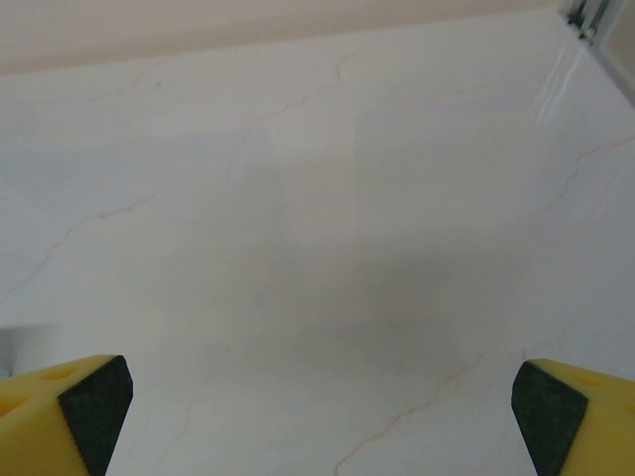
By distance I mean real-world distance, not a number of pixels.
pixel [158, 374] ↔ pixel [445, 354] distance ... 0.17 m.
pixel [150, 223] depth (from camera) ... 0.30 m.
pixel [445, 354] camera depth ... 0.23 m.
